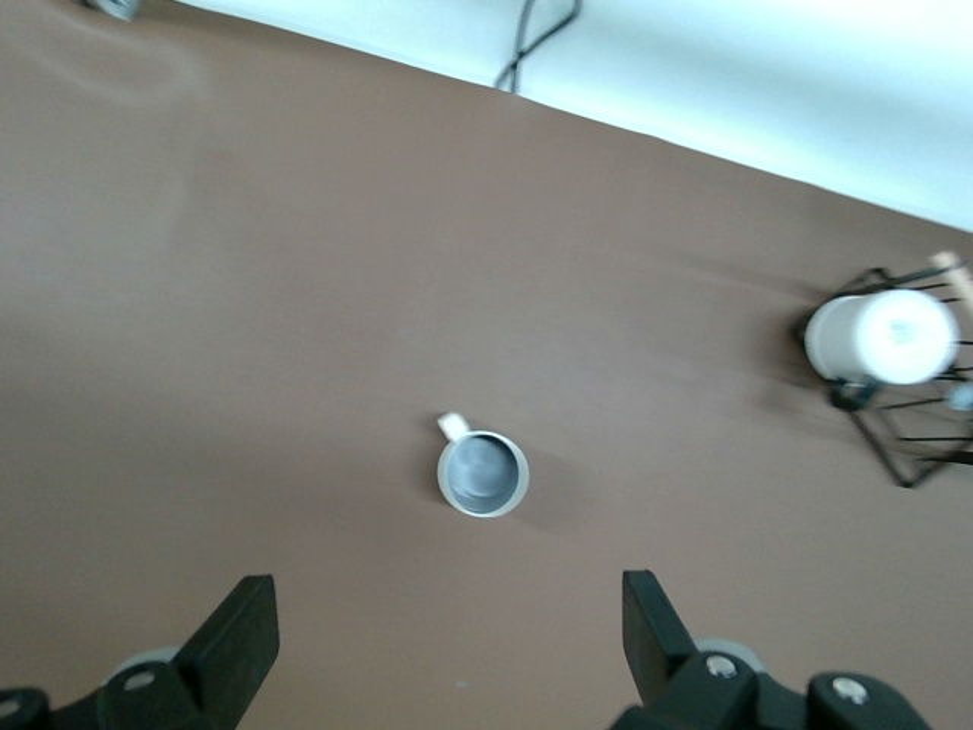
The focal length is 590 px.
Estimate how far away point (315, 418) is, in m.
0.660
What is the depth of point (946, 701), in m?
0.647
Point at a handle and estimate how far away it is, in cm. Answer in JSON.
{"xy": [453, 426], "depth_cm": 65.4}
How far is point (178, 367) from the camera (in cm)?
66.2
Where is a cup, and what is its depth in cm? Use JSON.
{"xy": [484, 475], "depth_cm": 65.1}
